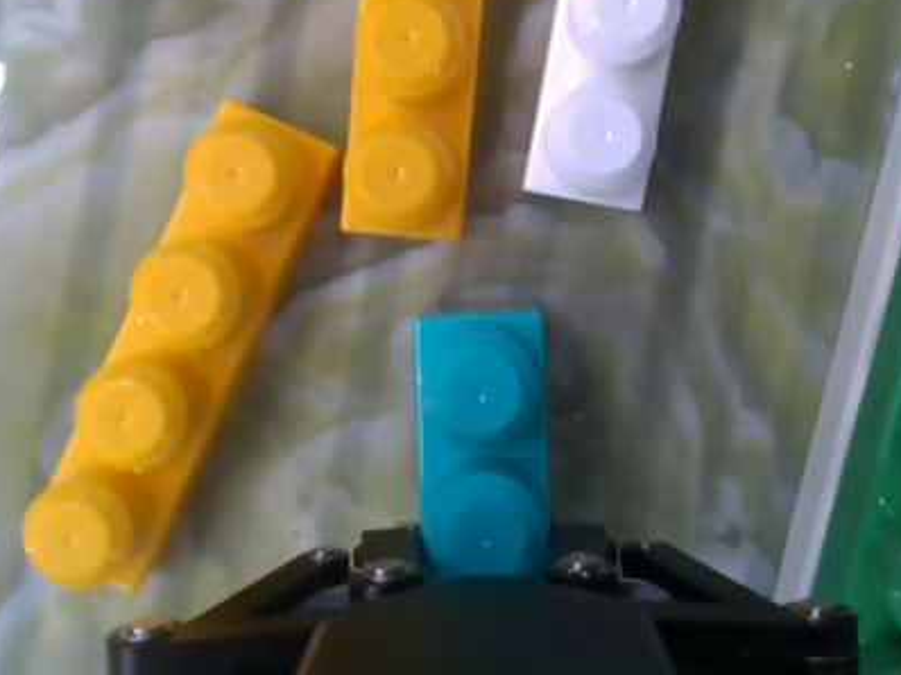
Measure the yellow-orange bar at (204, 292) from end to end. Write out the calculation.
Actual size: about 12.1 cm
Opposite edges: (72, 585), (280, 125)
Apparent size = sqrt((280 - 72)^2 + (585 - 125)^2) = 505 px
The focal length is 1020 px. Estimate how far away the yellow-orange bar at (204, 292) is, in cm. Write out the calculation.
Depth = focal length * actual size / apparent size = 1020 * 12.1 / 505 = 24.4 cm
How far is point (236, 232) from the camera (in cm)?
25.0
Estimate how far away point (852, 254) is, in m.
0.284
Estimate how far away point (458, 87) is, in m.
0.256
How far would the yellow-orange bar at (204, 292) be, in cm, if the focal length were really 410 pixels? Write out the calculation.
Depth = focal length * actual size / apparent size = 410 * 12.1 / 505 = 9.8 cm
